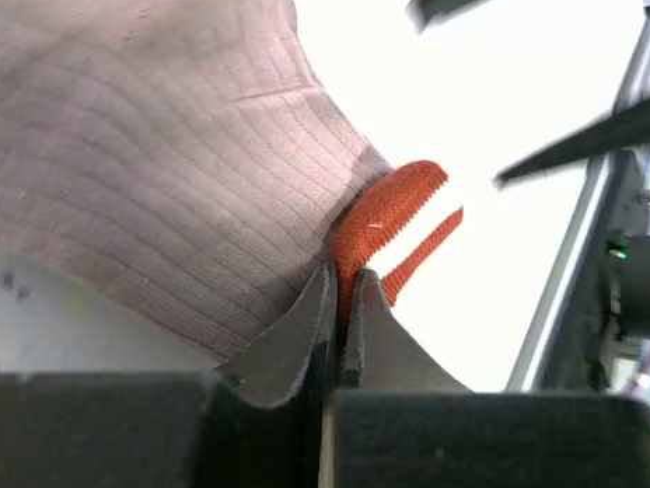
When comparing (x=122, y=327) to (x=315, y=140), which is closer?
(x=122, y=327)

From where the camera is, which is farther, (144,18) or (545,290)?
(545,290)

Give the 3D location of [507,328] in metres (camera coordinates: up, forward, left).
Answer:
(-0.039, 0.249, -0.084)

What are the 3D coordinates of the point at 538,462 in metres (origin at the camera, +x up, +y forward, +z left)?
(-0.012, 0.031, -0.012)

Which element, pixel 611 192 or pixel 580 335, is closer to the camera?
pixel 580 335

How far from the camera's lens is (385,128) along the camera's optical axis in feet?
0.595

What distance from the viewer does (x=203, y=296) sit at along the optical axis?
0.133 m

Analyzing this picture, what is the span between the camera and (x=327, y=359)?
88 millimetres

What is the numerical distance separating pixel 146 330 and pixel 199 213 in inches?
1.13

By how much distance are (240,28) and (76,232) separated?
64 millimetres

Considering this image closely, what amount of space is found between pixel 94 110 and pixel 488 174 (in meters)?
0.168

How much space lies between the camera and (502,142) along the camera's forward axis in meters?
0.243

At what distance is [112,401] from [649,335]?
34.0 centimetres

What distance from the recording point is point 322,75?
0.159 metres

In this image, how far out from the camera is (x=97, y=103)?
0.374 feet

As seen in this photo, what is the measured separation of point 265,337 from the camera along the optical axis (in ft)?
0.320

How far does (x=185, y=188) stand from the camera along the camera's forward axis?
0.129 m

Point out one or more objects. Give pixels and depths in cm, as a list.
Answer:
- ribbed taupe fabric (108, 126): 11.6 cm
